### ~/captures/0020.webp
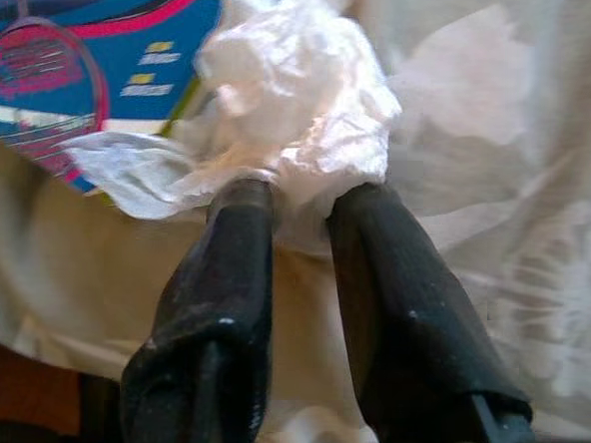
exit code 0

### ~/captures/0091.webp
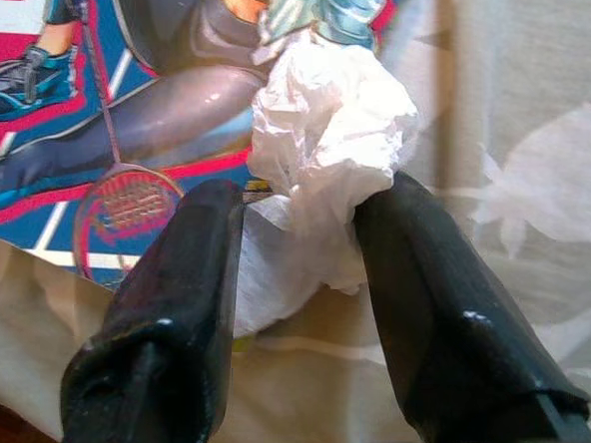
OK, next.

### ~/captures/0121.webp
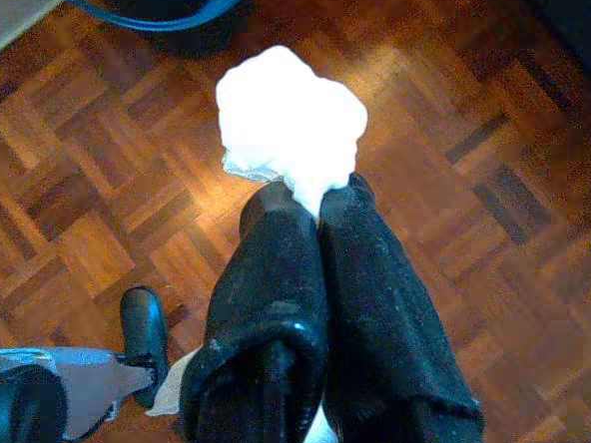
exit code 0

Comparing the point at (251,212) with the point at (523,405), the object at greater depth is the point at (523,405).
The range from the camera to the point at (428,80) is 67.4cm.
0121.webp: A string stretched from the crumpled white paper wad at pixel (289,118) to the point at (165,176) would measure 64.2cm.
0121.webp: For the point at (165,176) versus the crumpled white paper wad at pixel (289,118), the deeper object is the point at (165,176).
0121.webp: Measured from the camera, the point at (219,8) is 54.4cm away.
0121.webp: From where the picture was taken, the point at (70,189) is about 69.1cm away.
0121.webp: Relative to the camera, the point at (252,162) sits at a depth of 8.2cm.
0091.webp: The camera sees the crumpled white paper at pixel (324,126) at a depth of 10.0cm.
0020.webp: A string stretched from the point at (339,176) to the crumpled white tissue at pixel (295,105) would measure 2.1cm.
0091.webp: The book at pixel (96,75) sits 11.9cm from the camera.
